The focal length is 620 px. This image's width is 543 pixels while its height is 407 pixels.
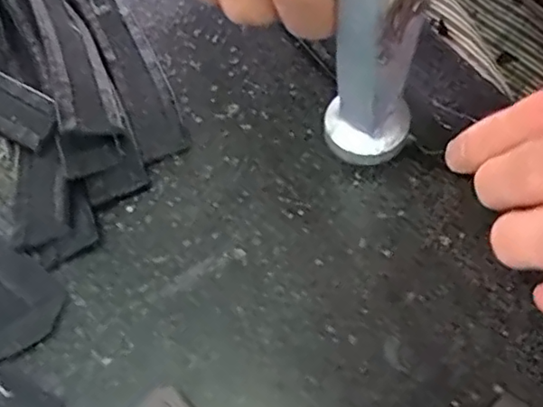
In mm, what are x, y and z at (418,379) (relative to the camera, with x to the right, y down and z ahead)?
(44, 52, 180)

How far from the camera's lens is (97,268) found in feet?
0.698

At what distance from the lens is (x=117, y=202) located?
0.747 ft

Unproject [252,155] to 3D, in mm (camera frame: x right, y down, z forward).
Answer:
(-7, -18, 235)

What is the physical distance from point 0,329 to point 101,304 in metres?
0.033

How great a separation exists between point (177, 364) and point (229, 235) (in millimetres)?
49

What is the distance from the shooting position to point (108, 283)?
0.685 feet

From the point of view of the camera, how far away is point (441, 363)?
0.182 metres

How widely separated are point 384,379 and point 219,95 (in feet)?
0.437

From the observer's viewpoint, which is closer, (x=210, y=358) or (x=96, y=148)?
(x=210, y=358)

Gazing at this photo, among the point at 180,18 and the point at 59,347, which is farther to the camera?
the point at 180,18

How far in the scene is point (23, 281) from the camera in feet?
0.695

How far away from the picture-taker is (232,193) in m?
0.225

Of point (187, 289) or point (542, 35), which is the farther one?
point (542, 35)

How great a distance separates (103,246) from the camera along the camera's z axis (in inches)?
8.53

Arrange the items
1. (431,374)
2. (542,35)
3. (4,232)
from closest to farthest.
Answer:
(431,374)
(4,232)
(542,35)

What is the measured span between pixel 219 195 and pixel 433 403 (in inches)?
4.07

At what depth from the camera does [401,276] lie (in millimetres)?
200

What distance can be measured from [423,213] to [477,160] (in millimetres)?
26

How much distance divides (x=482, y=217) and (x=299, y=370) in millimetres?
82

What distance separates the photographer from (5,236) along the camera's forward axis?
22.4cm

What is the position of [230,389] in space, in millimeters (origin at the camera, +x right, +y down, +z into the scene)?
(-12, 57, 184)

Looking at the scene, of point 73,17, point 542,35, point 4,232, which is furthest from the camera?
point 542,35
